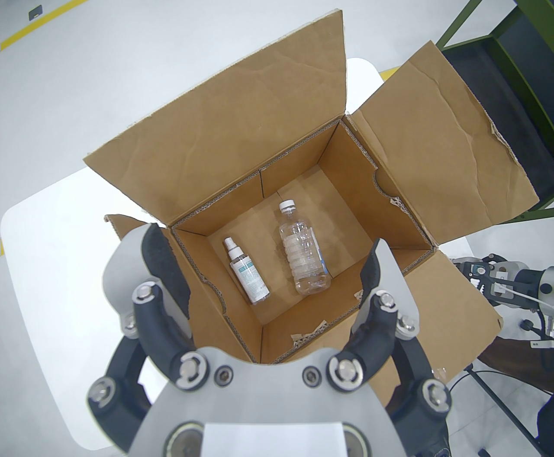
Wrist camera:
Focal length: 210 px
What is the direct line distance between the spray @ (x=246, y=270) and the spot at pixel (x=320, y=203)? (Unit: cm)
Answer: 20.9 centimeters
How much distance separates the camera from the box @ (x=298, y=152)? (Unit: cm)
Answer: 31.6 centimeters
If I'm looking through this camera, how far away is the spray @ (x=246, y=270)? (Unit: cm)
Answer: 39.0 centimeters
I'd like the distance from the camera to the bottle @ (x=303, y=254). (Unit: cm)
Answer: 38.7 centimeters
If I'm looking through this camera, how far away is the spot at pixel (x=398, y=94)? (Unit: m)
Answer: 0.248 meters
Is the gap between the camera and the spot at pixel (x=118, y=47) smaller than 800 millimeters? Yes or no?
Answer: No
